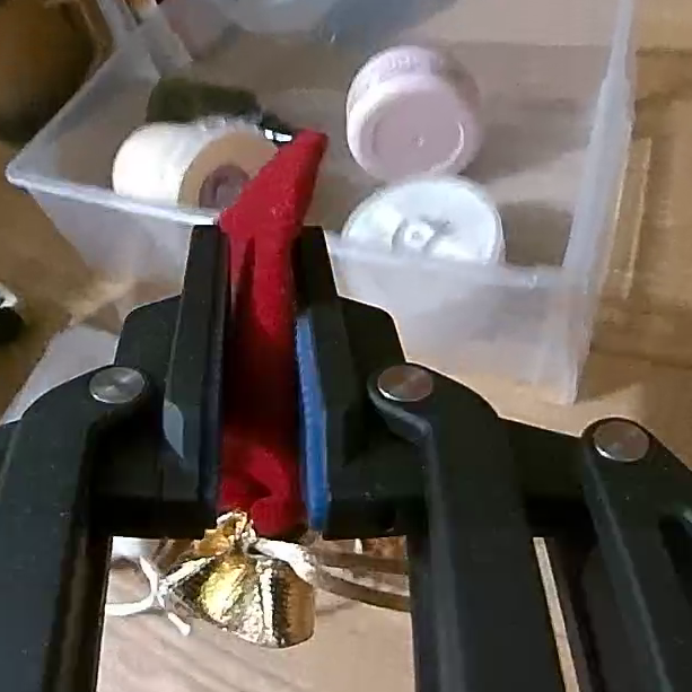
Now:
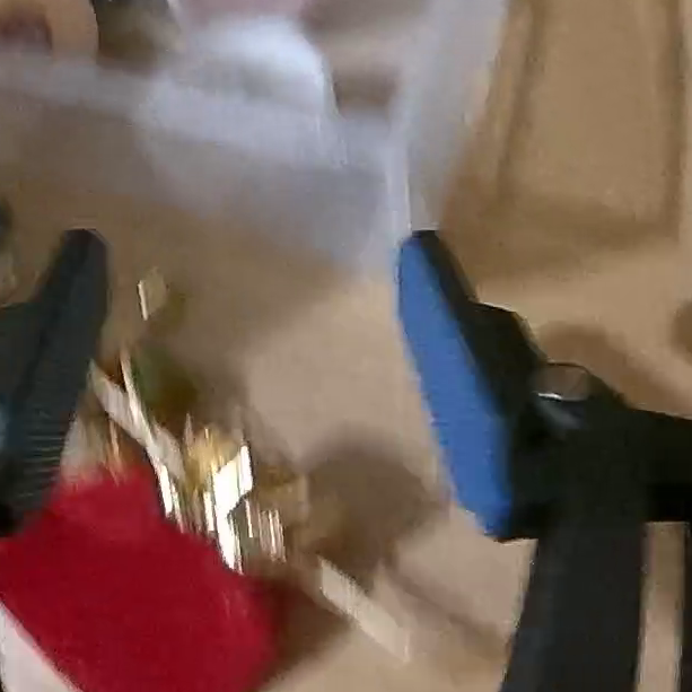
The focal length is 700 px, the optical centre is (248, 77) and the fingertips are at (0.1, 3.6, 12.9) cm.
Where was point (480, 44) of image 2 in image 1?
[616, 178]
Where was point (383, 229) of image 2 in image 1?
[553, 354]
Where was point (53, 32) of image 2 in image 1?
[249, 188]
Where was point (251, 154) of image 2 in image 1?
[435, 289]
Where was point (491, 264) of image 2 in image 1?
[631, 363]
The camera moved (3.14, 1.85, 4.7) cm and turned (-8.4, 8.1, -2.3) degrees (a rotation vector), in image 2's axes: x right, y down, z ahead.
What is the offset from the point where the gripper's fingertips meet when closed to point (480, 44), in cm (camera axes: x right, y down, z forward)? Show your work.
In image 1: (616, 178)
Lens distortion: too large to triangulate
Estimated depth: about 22.2 cm
Right of the camera: about 7.7 cm
Down from the camera: about -1.1 cm
Offset = (right, down, depth) - fingertips = (7.7, -1.1, 22.2) - (0.1, 3.6, 12.9) = (7.6, -4.7, 9.3) cm
Between the fingers? no
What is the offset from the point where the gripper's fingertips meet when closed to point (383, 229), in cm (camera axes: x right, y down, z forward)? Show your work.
In image 1: (553, 354)
Lens distortion: too large to triangulate
Estimated depth: about 16.7 cm
Right of the camera = (x - centre x) * depth / focal length = (383 - 248) * 16.7 / 700 = 3.2 cm
Down from the camera = (y - centre y) * depth / focal length = (229 - 77) * 16.7 / 700 = 3.6 cm
Offset = (right, down, depth) - fingertips = (3.2, 3.6, 16.7) - (0.1, 3.6, 12.9) = (3.1, 0.0, 3.8) cm
Between the fingers? no
